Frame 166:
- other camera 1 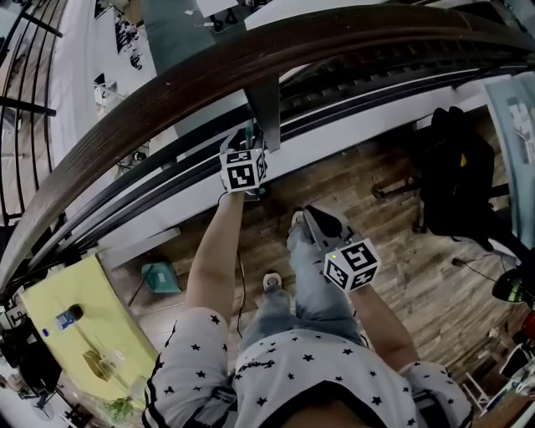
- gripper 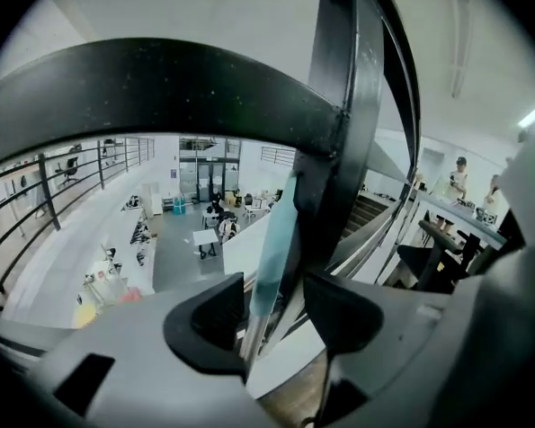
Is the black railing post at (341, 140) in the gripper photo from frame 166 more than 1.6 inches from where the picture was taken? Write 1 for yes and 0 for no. 1
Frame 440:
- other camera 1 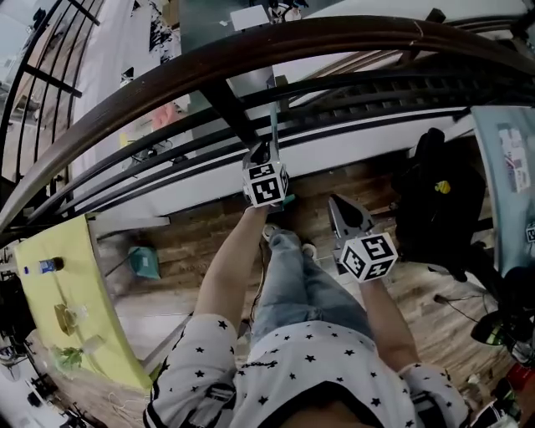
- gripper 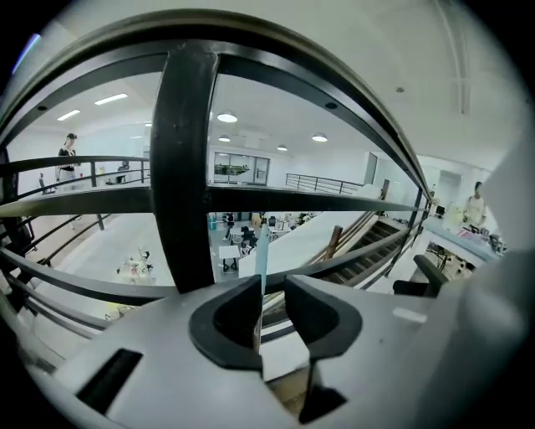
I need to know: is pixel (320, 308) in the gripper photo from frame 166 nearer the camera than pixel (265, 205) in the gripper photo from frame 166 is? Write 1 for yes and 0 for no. 1
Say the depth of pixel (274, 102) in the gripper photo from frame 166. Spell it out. two inches
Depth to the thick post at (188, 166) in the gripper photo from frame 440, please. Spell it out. four inches
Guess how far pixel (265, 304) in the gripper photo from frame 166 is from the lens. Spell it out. four inches
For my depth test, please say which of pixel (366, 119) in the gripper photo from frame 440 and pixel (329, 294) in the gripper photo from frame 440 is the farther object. pixel (366, 119) in the gripper photo from frame 440
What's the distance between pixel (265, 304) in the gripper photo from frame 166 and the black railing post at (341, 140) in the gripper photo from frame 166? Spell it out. five inches
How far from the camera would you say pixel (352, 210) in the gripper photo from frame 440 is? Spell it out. ten inches
